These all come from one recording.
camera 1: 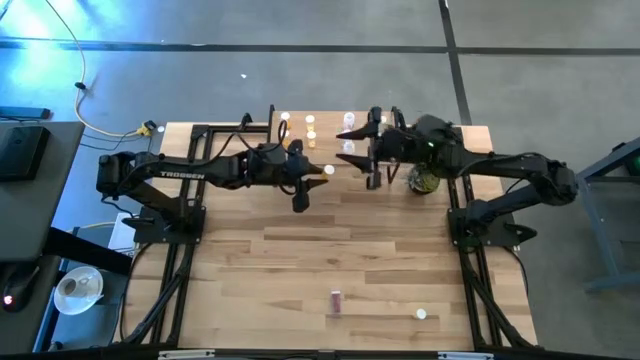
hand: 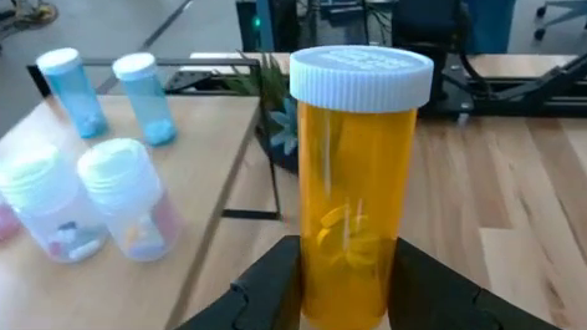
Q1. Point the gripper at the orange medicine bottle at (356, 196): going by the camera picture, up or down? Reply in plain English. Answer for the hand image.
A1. Up, in the image.

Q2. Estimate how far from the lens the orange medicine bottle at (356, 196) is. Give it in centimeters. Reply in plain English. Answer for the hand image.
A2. Close to 8.3 cm.

